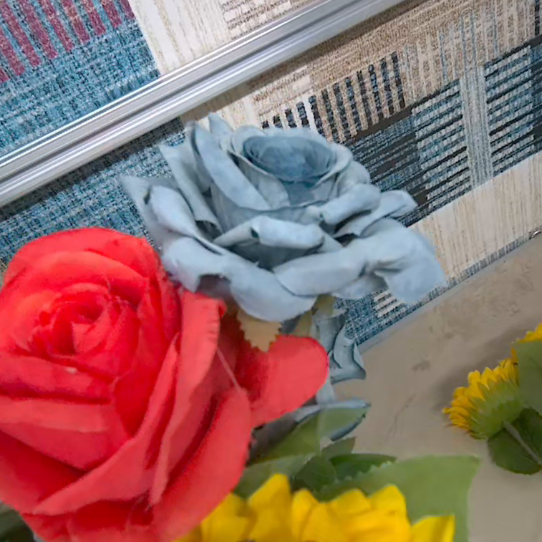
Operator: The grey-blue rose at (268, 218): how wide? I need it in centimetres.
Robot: 6.9
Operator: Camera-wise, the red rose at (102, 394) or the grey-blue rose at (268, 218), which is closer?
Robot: red rose
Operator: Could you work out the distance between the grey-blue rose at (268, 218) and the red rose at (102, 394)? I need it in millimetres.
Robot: 54
